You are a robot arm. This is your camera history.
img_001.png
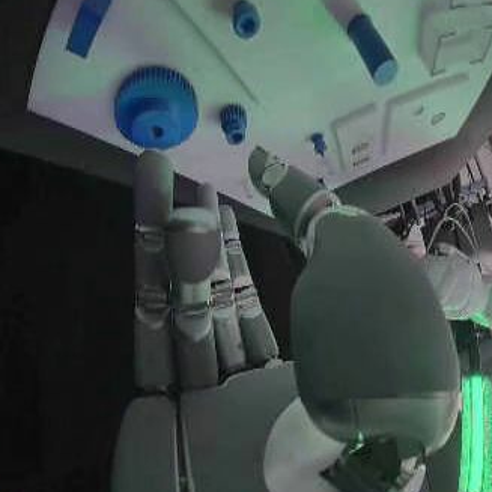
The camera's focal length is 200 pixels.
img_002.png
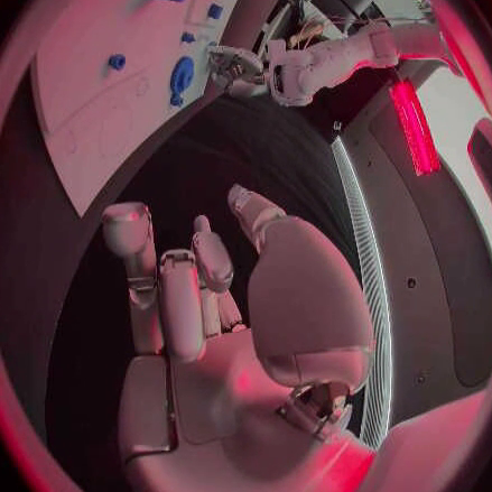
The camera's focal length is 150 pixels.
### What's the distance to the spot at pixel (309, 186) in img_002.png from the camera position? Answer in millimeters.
1290

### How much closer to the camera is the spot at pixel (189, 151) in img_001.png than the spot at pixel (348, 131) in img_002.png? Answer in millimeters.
1977

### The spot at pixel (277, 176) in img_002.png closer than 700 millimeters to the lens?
No.

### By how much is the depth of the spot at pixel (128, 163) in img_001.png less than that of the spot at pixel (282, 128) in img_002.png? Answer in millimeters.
1260

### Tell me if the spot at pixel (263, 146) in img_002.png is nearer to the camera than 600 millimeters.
No.

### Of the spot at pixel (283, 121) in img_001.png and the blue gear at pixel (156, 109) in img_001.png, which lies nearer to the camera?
blue gear at pixel (156, 109) in img_001.png

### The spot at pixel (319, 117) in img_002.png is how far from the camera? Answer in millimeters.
2272

